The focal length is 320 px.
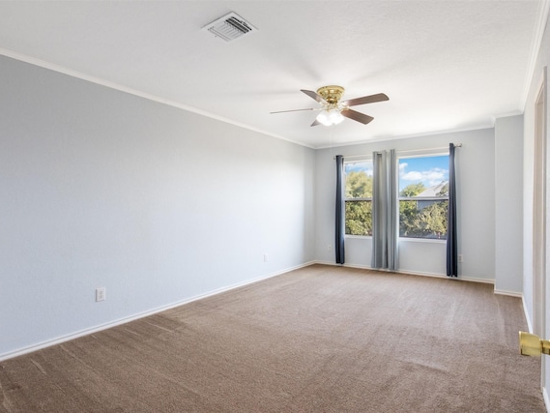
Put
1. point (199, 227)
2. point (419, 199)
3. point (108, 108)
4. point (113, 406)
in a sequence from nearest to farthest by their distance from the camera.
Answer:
point (113, 406) < point (108, 108) < point (199, 227) < point (419, 199)

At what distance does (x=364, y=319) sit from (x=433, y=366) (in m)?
1.04

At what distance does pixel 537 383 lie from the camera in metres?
2.18

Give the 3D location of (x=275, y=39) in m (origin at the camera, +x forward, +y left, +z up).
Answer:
(2.44, 0.00, 1.26)

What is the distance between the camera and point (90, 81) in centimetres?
322

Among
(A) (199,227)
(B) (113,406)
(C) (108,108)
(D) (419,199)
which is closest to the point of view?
(B) (113,406)

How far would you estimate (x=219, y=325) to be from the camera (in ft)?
10.9

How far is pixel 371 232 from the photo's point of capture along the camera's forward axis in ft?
20.2

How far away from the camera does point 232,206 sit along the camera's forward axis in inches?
188

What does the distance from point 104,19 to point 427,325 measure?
3.85 m

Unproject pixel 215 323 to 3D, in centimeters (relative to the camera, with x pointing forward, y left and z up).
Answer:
(339, 62, -122)

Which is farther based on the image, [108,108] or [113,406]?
[108,108]

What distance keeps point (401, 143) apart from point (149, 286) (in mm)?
4727

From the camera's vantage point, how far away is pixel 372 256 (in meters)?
6.02

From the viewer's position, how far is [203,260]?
433 cm

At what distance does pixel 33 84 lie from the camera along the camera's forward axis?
283 cm

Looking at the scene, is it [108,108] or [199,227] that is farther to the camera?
[199,227]

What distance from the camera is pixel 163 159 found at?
3854mm

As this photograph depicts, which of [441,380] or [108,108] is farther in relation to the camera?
[108,108]

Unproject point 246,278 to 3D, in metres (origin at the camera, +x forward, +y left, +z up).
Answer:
(5.03, 0.44, -1.11)

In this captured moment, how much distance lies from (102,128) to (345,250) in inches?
187

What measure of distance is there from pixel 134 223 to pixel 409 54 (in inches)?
124

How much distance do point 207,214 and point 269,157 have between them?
1.69 metres
